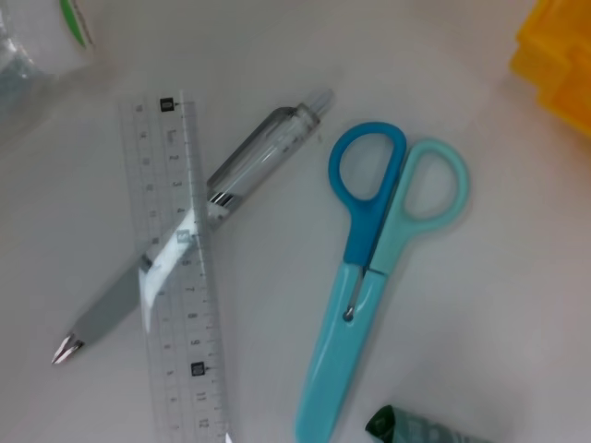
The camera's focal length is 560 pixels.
(1) Let me know the depth of the surface at column 391, row 195. (in m) Format: JSON
Solution: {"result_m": 0.21}
(2) Compute the depth of the surface at column 230, row 83 in camera coordinates. (in m) Format: JSON
Solution: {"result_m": 0.23}
(3) Along the viewing direction, how far away is the surface at column 129, row 260, in m? Format: JSON
Solution: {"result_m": 0.22}
(4) Give the depth of the surface at column 123, row 213 relative to the camera. (in m) Format: JSON
Solution: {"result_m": 0.23}
